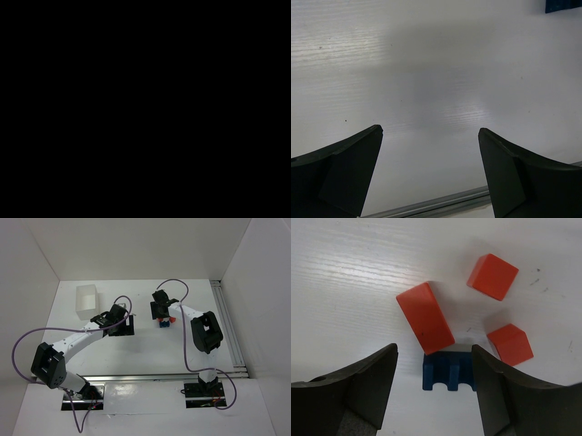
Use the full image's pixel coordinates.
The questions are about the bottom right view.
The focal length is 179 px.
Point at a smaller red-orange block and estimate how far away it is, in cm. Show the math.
Pixel: (510, 344)
Endpoints: (502, 327), (520, 362)
Span in the image = sqrt((520 - 502)^2 + (362 - 327)^2) = 39 px
True span: about 3.9 cm
Depth = focal length * true span / span in the image = 179 * 3.9 / 39 = 17.9 cm
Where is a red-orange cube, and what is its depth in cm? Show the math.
Pixel: (492, 276)
Endpoints: (483, 293), (501, 259)
Span in the image = sqrt((501 - 483)^2 + (293 - 259)^2) = 38 px
True span: about 3.0 cm
Depth = focal length * true span / span in the image = 179 * 3.0 / 38 = 14.1 cm
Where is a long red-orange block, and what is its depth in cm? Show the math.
Pixel: (425, 318)
Endpoints: (411, 288), (440, 349)
Span in the image = sqrt((440 - 411)^2 + (349 - 288)^2) = 68 px
True span: about 5.9 cm
Depth = focal length * true span / span in the image = 179 * 5.9 / 68 = 15.5 cm
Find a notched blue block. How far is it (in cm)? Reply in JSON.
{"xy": [450, 372], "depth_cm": 16.8}
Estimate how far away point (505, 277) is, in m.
0.14
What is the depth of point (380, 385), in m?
0.11
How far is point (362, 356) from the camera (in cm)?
19.3
